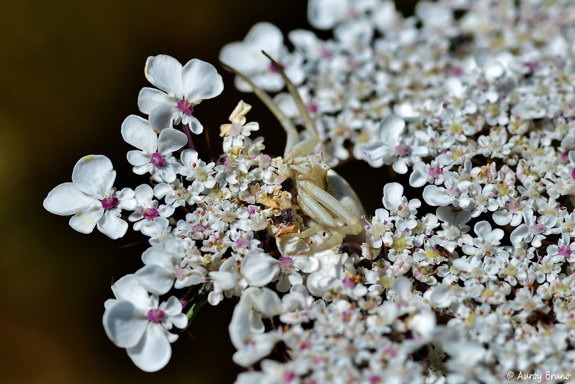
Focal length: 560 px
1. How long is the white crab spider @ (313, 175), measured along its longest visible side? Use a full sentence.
In real life, the white crab spider @ (313, 175) is about 14mm long.
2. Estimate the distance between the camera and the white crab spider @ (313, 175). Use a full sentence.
Along the camera's viewing axis, the white crab spider @ (313, 175) is 37mm out.
